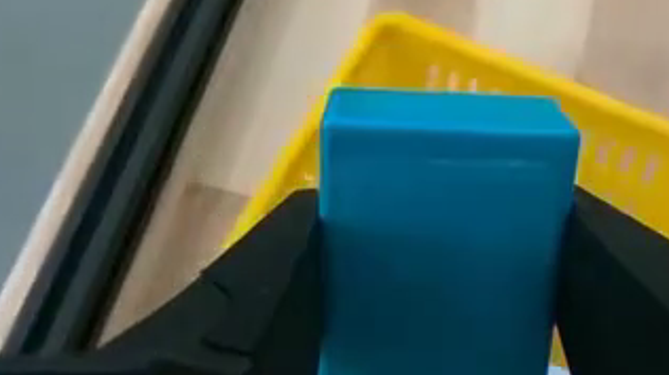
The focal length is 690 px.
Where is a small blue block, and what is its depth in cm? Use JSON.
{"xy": [447, 170], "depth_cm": 8.8}
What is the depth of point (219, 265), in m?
0.076
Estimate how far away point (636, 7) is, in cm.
26.9
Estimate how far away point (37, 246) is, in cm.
23.3
